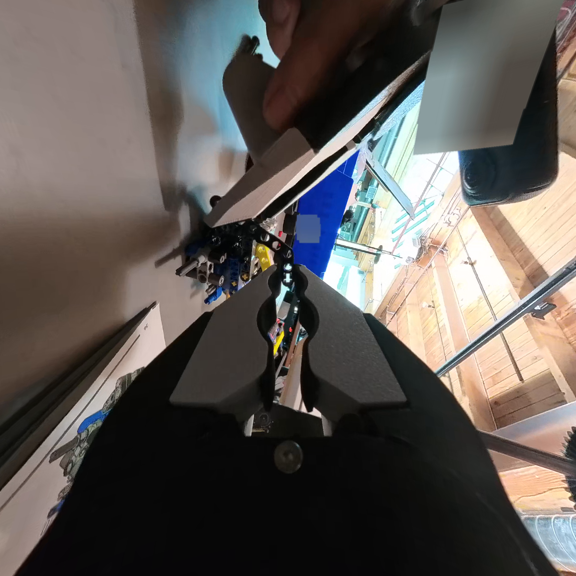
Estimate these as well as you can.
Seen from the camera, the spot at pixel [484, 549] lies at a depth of 4 centimetres.
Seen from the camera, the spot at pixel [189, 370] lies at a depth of 7 centimetres.
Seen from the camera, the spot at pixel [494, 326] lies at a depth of 289 centimetres.
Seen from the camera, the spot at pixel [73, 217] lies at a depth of 8 centimetres.
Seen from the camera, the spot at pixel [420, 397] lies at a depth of 6 centimetres.
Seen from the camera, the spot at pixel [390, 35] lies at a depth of 9 centimetres.
